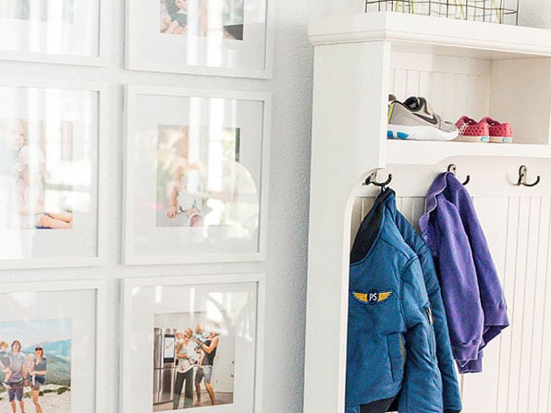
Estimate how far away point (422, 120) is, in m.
2.557
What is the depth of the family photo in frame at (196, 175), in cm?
244.3
